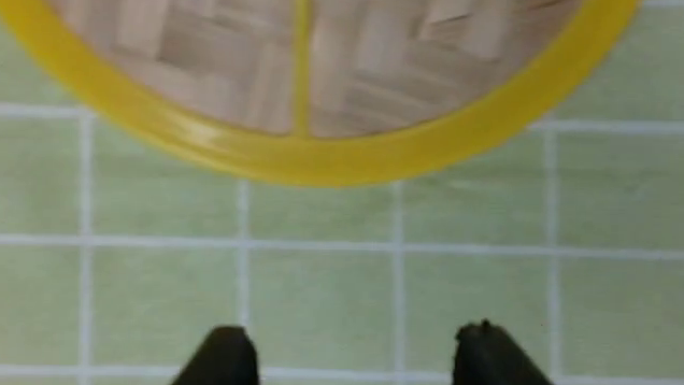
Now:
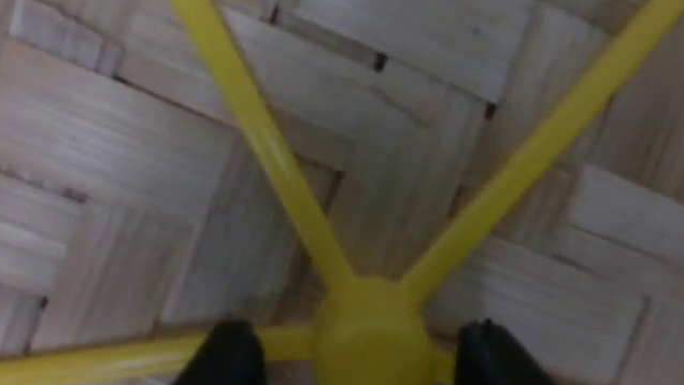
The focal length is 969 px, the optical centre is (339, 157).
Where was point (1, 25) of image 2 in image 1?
out of view
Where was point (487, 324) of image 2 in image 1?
on the gripper
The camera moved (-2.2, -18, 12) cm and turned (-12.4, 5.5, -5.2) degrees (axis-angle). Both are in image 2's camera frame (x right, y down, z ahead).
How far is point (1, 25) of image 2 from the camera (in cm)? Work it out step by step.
In image 1: out of view, so can't triangulate
Estimated depth ≈ 11.5 cm
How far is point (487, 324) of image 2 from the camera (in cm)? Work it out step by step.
In image 1: it moves with the camera, so can't triangulate
Estimated depth ≈ 11.6 cm
